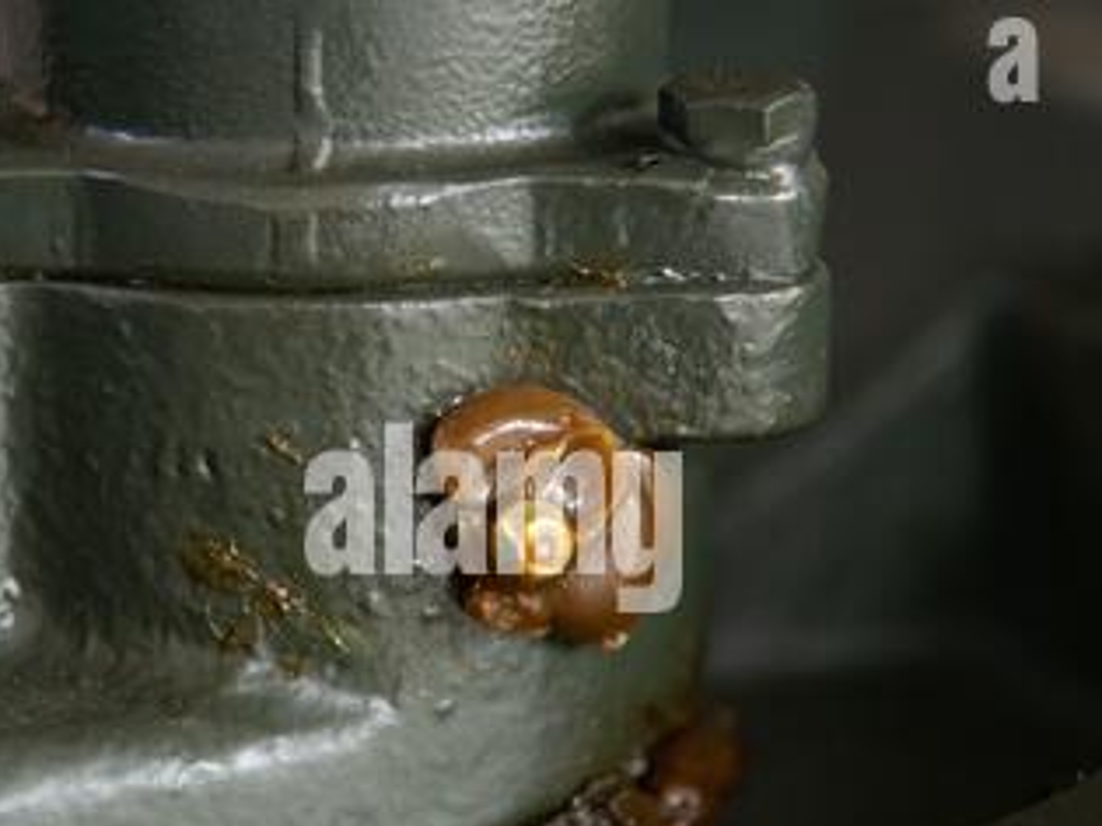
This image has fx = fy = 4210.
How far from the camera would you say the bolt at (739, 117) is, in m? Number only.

0.379

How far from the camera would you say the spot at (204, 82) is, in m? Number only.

0.381

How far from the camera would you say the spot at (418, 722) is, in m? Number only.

0.385

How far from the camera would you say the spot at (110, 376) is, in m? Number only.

0.379

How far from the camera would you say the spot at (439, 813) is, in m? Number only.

0.388

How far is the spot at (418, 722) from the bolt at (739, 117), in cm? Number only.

6.2

